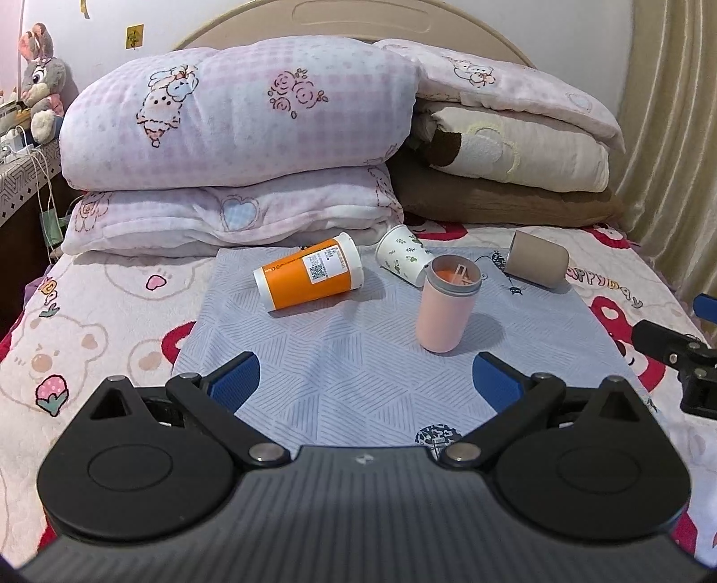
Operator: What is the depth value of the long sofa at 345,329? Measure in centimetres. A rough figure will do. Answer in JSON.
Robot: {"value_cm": null}
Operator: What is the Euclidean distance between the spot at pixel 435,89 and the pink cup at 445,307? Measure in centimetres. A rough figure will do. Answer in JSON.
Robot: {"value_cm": 44}
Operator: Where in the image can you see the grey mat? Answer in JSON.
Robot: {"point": [359, 381]}
